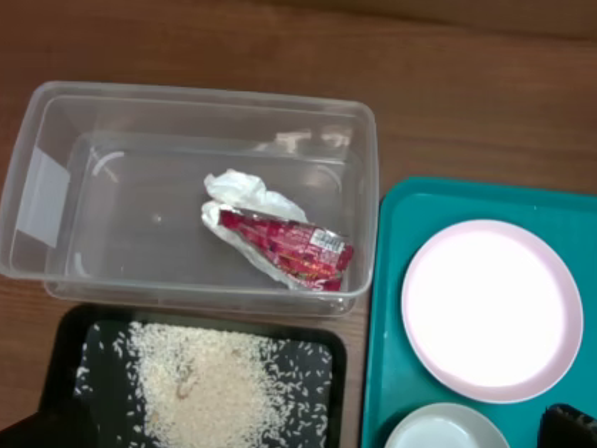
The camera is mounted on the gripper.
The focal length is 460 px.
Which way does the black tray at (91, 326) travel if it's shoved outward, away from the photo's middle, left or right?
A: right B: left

B

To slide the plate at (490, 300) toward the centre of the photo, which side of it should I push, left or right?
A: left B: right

B

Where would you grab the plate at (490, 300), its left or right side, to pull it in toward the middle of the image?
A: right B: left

B

